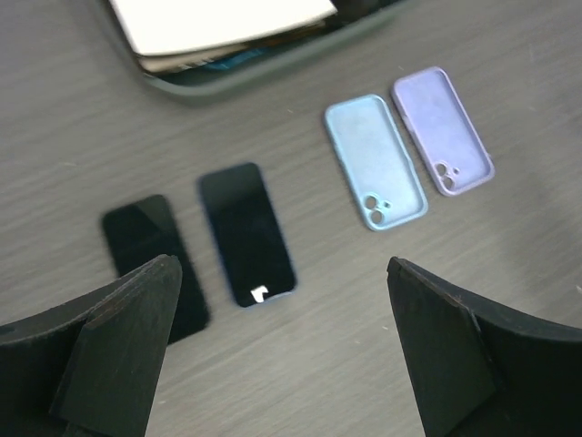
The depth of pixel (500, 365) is 0.072 m.
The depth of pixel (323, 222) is 0.393 m.
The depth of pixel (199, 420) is 0.342 m.
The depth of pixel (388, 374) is 0.375 m.
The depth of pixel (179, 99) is 0.392 m.
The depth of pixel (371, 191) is 0.405 m.
